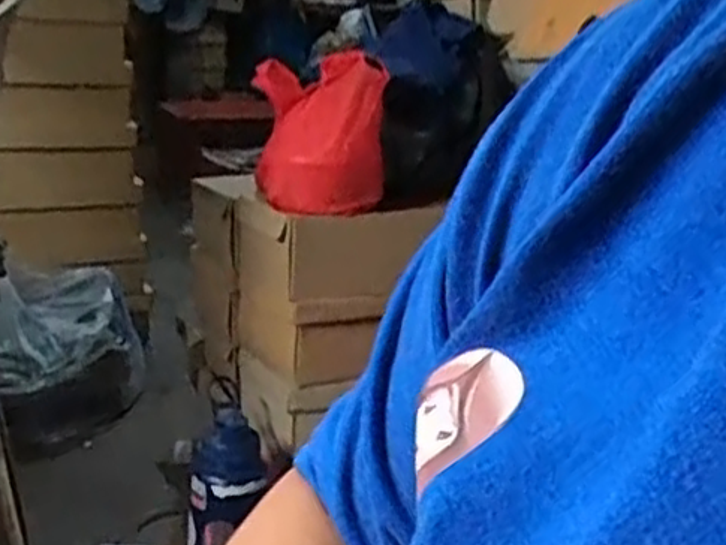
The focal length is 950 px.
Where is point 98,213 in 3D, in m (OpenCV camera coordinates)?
(-0.532, -0.119, 1.903)

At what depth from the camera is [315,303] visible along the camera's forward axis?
1118mm

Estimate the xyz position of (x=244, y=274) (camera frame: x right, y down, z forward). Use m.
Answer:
(-0.154, 0.003, 1.238)

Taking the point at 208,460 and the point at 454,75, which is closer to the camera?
the point at 208,460

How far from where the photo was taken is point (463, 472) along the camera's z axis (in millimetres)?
206

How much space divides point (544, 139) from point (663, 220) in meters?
0.05

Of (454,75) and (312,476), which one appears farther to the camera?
(454,75)

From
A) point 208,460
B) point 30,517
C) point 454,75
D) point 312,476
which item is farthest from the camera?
point 30,517

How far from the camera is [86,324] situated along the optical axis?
1651 millimetres

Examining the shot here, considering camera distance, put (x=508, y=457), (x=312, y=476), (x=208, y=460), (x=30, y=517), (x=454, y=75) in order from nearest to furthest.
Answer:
(x=508, y=457)
(x=312, y=476)
(x=208, y=460)
(x=454, y=75)
(x=30, y=517)

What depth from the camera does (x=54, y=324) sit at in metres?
1.64

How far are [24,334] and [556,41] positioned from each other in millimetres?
1022

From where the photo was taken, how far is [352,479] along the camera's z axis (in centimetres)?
32.6

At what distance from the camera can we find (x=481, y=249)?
0.823ft

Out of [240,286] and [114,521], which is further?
[114,521]

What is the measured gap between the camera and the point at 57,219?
5.967 ft

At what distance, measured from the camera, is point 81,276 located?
1.77 meters

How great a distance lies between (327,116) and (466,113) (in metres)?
0.20

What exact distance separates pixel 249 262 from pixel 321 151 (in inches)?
7.77

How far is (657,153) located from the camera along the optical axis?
0.694ft

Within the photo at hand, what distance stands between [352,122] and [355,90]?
37 millimetres

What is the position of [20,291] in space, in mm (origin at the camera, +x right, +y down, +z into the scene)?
(-601, 33, 1655)

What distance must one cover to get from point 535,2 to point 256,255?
1.464 feet
